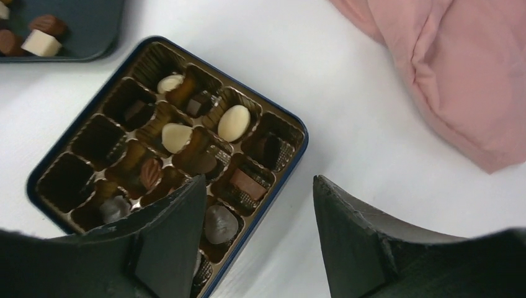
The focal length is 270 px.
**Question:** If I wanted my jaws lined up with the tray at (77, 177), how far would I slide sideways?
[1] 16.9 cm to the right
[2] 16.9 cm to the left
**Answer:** 2

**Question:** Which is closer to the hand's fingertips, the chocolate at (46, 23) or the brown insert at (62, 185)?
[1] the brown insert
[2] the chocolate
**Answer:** 1

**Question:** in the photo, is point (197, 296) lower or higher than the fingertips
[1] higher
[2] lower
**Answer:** 2

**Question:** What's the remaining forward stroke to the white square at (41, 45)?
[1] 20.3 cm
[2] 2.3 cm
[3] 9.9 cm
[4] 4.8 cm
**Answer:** 1

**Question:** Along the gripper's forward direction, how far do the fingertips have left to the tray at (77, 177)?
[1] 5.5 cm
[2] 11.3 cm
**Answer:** 1

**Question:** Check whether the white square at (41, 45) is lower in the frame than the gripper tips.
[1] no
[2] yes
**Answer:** 1

